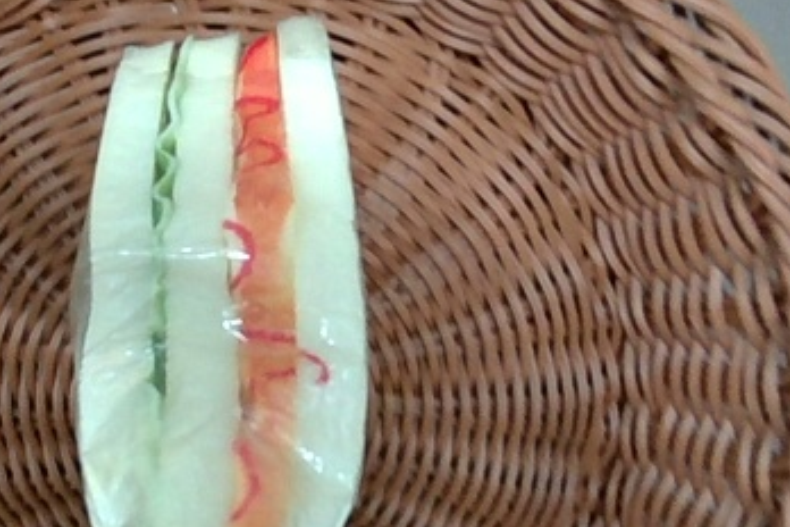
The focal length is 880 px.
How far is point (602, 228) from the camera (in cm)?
23.0
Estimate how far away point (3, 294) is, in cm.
23.7
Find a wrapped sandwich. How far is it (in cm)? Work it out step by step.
Pixel: (225, 412)
Edges: (77, 424), (365, 415)
Apparent span = √((365 − 77)² + (424 − 415)²) = 288 px
Real span ≈ 4.5 cm
Depth = focal length × real span ÷ apparent span = 880 × 4.5 ÷ 288 = 13.8 cm
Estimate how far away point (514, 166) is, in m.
0.227
